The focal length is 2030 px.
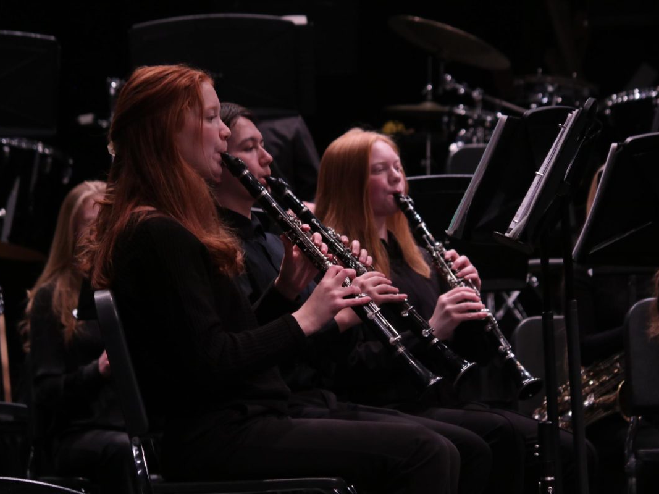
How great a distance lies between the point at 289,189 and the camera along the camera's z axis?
5567 mm

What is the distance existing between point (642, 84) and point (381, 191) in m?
6.37

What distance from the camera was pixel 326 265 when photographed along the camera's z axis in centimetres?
480

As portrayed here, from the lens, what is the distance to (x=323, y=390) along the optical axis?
5445 millimetres

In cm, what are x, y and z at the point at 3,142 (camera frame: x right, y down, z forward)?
(-156, -50, 971)

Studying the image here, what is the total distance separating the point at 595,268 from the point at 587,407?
0.50 meters

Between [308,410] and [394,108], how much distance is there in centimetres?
748

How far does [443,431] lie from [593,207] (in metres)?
0.72

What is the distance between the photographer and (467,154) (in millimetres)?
8655

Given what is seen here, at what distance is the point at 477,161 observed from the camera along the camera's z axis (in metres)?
8.58

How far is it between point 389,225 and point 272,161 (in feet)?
3.63

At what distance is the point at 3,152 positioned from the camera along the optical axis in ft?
31.8

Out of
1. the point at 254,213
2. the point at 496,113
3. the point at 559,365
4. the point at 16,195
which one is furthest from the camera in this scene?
the point at 496,113

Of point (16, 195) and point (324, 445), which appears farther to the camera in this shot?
point (16, 195)

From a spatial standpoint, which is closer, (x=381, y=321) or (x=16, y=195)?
(x=381, y=321)

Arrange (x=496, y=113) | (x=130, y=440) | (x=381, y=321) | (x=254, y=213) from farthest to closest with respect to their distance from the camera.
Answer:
1. (x=496, y=113)
2. (x=254, y=213)
3. (x=381, y=321)
4. (x=130, y=440)

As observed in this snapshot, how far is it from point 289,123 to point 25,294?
12.0 ft

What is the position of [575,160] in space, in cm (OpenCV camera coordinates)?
(57, -20, 473)

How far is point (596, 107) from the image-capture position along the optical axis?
183 inches

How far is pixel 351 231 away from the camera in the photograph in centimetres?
652

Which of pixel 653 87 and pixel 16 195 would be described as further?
pixel 653 87

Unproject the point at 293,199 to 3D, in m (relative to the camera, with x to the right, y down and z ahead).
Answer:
(-0.10, -0.13, 5.45)

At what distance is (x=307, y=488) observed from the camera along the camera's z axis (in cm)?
399
